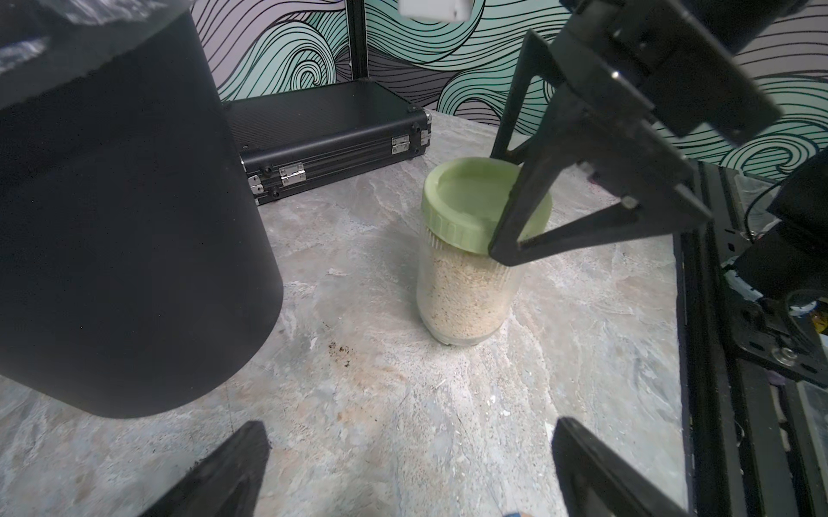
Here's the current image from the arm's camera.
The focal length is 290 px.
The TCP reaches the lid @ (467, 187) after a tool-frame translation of 4.1 cm right, 4.1 cm up and 14.0 cm forward.
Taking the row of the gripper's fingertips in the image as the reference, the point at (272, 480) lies below it.
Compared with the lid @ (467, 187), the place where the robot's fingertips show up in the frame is lower.
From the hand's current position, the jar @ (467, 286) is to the right.
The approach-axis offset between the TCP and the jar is 10.5 cm.
